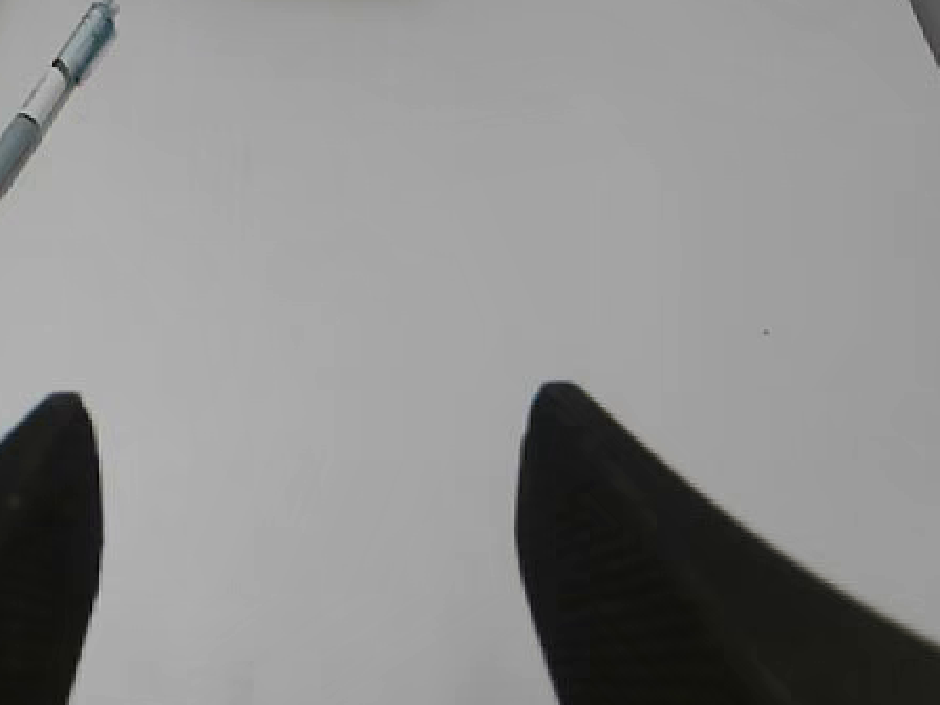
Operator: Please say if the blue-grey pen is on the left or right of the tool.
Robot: Left.
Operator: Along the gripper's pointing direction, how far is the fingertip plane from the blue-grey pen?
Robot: 37.5 cm.
